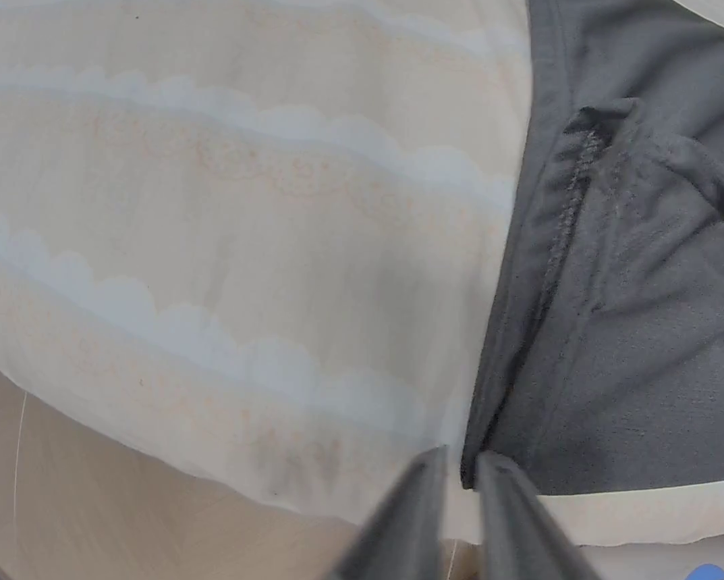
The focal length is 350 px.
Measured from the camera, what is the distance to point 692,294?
87mm

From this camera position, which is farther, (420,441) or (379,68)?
(379,68)

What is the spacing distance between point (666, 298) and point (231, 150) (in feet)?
0.521

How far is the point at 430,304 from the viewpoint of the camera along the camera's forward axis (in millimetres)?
103

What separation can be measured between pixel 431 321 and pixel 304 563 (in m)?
0.537

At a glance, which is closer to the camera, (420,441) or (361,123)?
(420,441)

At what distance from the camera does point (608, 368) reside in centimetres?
8.8

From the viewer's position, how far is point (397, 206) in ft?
0.361

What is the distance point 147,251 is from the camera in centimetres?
11.2

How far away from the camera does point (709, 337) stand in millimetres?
85

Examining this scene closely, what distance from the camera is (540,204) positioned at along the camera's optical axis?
0.103 m

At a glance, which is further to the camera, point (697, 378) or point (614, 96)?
point (614, 96)

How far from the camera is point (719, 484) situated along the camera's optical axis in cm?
8.2

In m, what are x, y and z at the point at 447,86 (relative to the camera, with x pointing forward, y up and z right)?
(0.124, 0.081, 0.030)

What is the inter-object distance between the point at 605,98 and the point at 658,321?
0.096 m

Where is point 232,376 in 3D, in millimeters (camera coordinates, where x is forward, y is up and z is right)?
(104, -25, -39)

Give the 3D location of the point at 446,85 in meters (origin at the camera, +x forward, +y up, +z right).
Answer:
(0.125, 0.082, 0.030)

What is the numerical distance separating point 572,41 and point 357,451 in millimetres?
193

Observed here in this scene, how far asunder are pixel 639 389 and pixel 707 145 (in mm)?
123

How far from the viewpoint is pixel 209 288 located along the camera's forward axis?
0.353 ft

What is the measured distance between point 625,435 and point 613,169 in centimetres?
9.2
